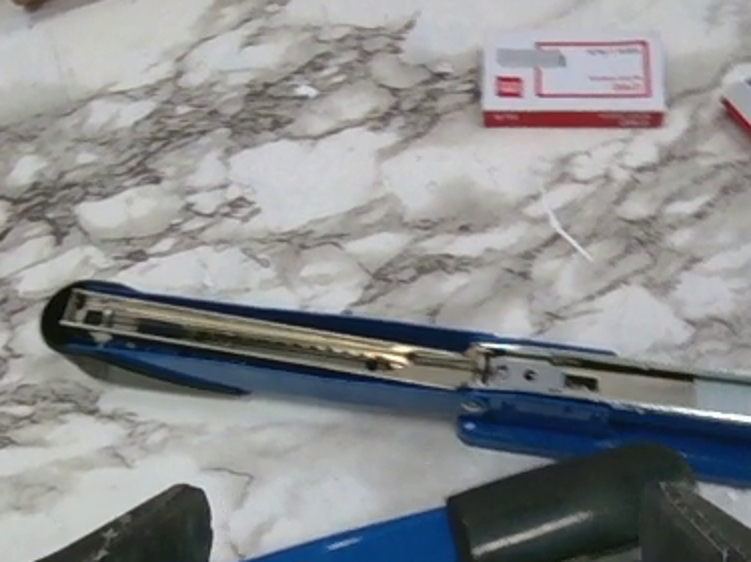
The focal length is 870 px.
**How long is the box at pixel (565,79) from one end to the other (cm)?**
Approx. 7 centimetres.

**Range to the box at pixel (565,79) (cm)?**
Approx. 33 centimetres.

